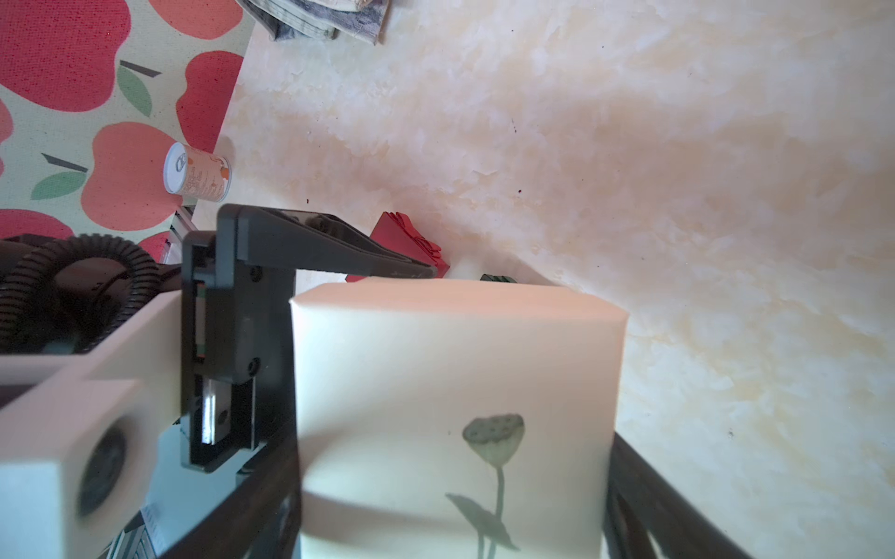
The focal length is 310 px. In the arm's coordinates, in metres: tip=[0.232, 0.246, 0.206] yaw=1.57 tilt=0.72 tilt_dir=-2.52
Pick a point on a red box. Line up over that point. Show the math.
Red box: at (396, 234)
Going straight down, the gripper lands at: (450, 448)
Error right in the image: about -0.139 m
Error up in the image: about 0.106 m
Image right, in the arm's axes = (cos(yaw), sin(yaw)) = (cos(1.57), sin(1.57)) = (0.001, 1.000)
Image up, in the arm's axes = (-sin(yaw), cos(yaw)) = (-1.000, 0.001)
Move = error right * image right + error up * image up = -0.139 * (0.001, 1.000) + 0.106 * (-1.000, 0.001) = (-0.106, -0.139) m
Goal = tip + move = (0.232, 0.246) + (-0.106, -0.139) = (0.126, 0.107) m
Distance to move = sqrt((-0.106)^2 + (-0.139)^2) = 0.175 m
Already lined up (within 0.02 m)? 0.175 >= 0.02, so no
